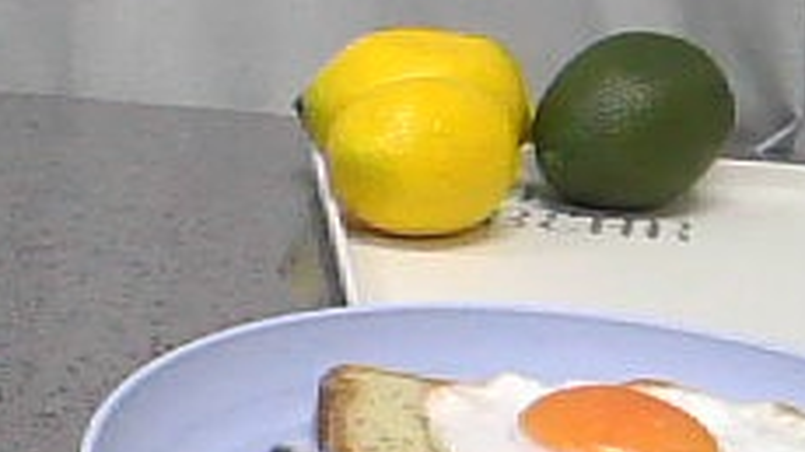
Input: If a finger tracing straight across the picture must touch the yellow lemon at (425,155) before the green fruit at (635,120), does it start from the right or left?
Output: Left.
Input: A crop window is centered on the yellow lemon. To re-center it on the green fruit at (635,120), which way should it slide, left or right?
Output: Right.
